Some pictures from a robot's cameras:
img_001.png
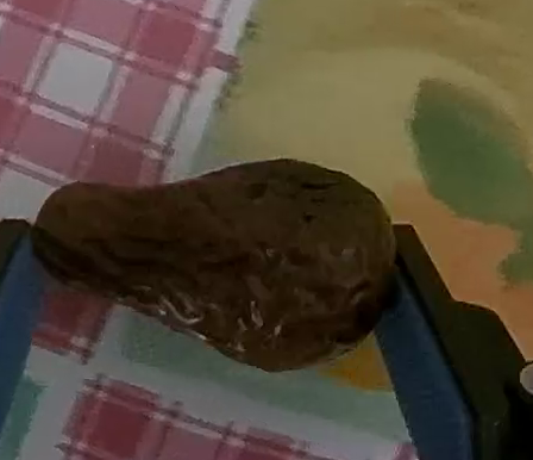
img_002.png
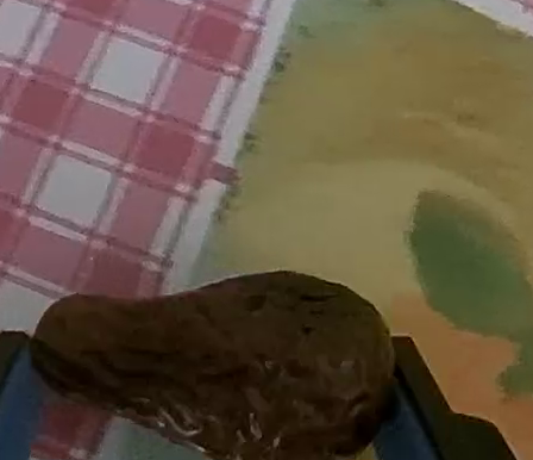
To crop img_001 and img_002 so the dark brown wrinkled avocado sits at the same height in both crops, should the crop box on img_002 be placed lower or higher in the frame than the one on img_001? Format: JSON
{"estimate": "lower"}
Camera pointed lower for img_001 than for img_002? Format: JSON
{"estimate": "yes"}
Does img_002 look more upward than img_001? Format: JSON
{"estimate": "yes"}
